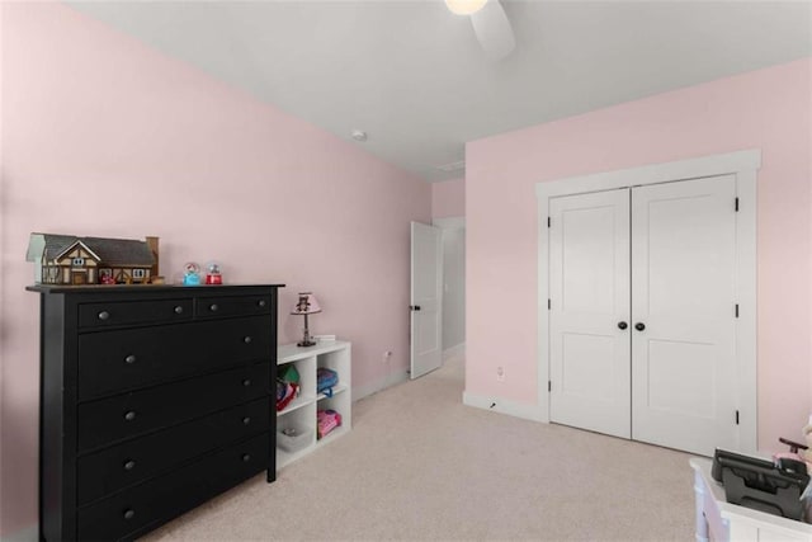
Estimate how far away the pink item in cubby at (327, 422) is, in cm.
276.5
